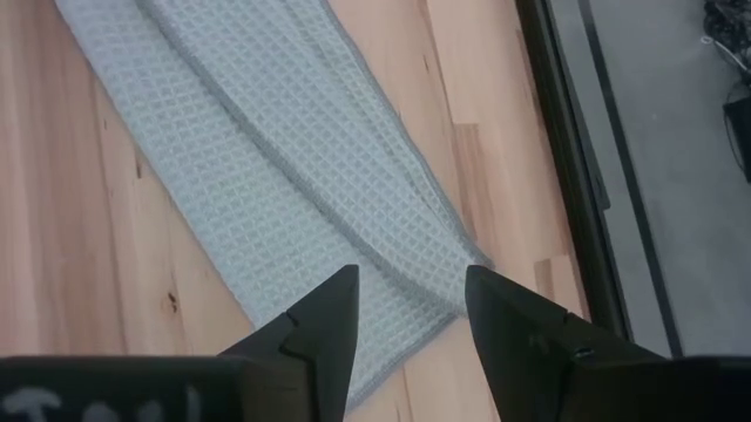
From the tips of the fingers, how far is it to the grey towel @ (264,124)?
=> 17 centimeters
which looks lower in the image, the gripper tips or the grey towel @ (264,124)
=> the gripper tips
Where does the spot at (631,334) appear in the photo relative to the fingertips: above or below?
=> below
